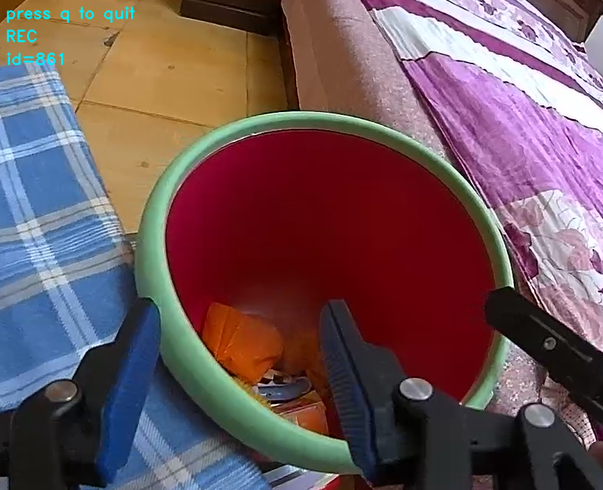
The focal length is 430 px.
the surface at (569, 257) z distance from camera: 17.8 inches
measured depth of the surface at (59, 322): 7.2 inches
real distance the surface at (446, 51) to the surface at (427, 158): 25.9 inches
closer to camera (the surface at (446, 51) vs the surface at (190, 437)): the surface at (190, 437)
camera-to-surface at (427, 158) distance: 12.4 inches
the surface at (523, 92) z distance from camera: 34.9 inches
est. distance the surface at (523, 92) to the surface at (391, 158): 30.9 inches
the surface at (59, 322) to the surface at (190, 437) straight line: 3.3 inches
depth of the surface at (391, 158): 12.8 inches
